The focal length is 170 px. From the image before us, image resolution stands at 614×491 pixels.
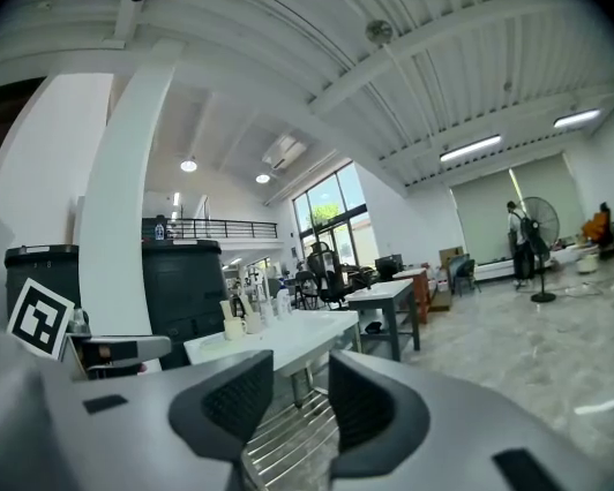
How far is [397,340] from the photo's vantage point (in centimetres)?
107.0

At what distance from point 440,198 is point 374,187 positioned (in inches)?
73.69

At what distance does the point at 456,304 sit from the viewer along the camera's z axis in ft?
7.769

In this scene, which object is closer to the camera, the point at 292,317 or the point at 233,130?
the point at 292,317

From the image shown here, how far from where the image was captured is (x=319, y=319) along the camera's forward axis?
863 mm

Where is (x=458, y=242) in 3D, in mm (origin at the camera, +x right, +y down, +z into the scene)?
(3762, -156, 3555)

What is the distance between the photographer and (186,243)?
0.794m

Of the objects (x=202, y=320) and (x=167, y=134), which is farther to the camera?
(x=167, y=134)

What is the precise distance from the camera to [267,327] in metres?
0.823

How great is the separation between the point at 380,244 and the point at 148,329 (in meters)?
5.214

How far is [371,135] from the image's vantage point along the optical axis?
2387 millimetres

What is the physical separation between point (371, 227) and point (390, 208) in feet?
2.774

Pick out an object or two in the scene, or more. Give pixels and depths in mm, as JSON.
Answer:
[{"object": "cups", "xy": [233, 325], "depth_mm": 704}]

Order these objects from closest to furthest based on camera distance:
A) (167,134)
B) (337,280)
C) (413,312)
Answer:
(413,312) < (337,280) < (167,134)

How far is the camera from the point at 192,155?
473.9 cm

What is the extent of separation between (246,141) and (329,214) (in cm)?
367.2

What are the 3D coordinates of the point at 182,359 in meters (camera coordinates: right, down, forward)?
(-0.624, 0.557, 0.643)

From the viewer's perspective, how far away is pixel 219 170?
5.787m
